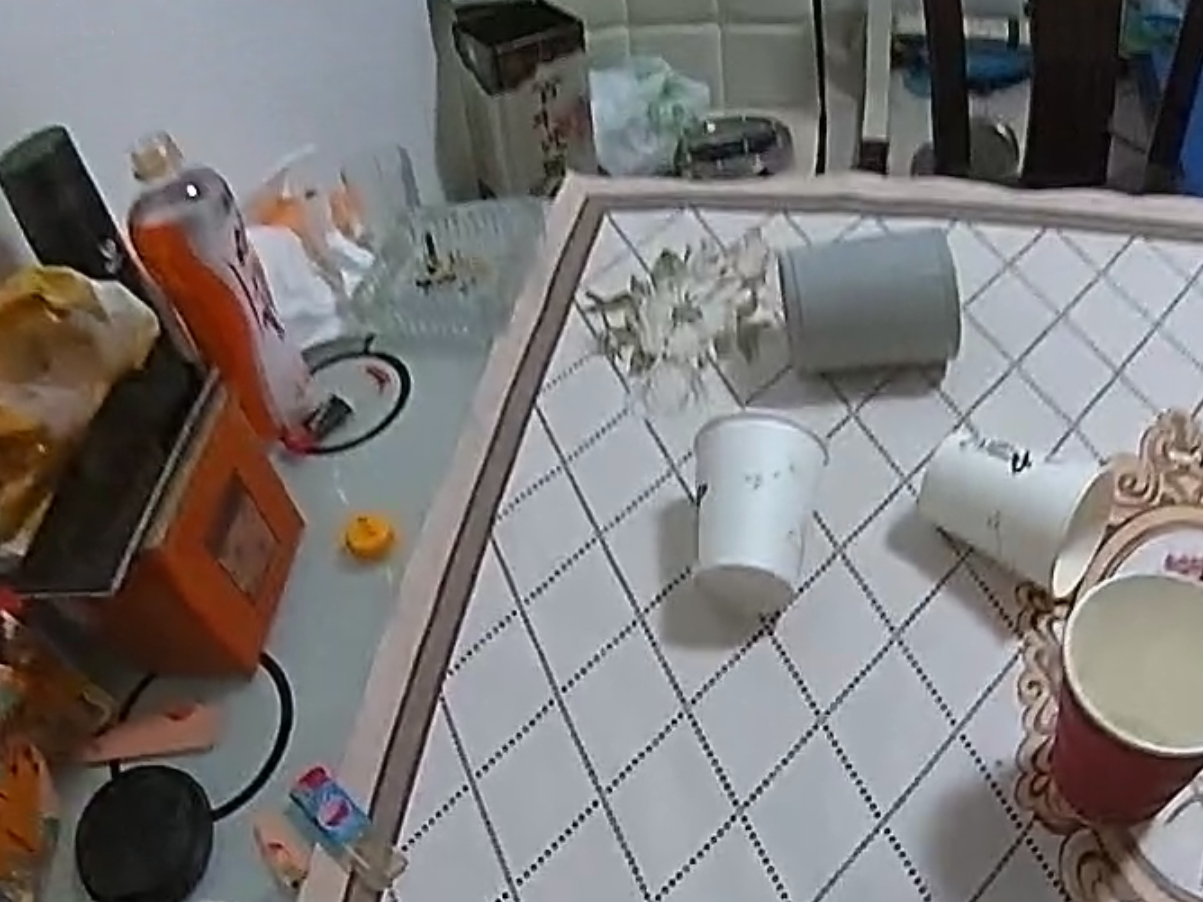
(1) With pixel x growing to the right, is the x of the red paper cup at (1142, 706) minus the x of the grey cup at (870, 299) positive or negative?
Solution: positive
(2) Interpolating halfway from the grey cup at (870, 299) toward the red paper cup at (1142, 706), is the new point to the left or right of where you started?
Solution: right
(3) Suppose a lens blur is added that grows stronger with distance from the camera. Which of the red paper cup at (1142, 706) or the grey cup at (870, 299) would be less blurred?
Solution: the red paper cup
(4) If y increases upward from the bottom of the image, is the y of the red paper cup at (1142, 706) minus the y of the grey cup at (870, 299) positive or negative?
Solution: negative
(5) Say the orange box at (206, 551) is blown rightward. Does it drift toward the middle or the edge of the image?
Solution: the middle
